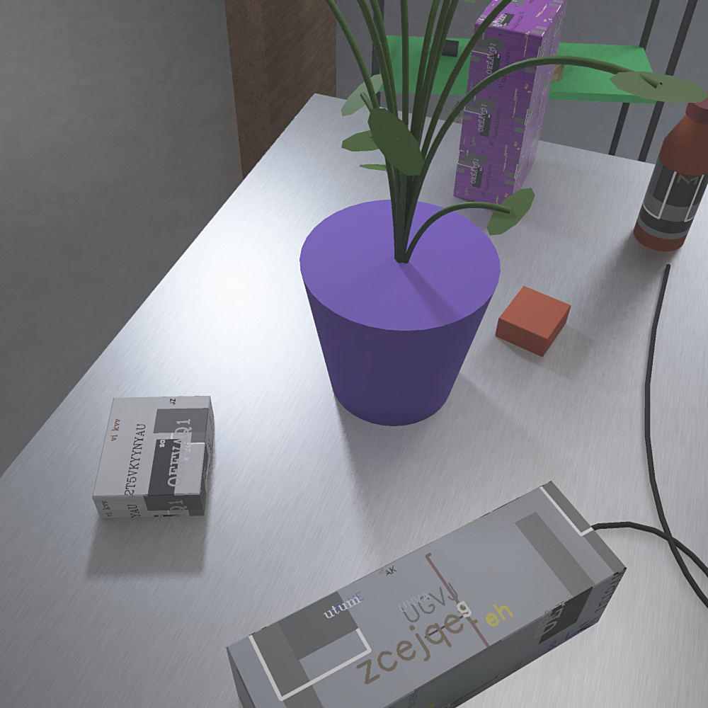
The depth gap between the box at column 155, row 457 and the farther block at column 532, row 321 is 4 inches.
The difference in camera distance, the point at column 141, row 352 minus the point at column 286, row 610, is 6 inches.
The range from the camera to the point at column 627, row 425 is 24 inches.
The camera is separated from the point at column 477, row 632 by 17 inches.
Compared with the point at column 516, row 639, the point at column 34, row 488 is farther from the lens by 5 inches.
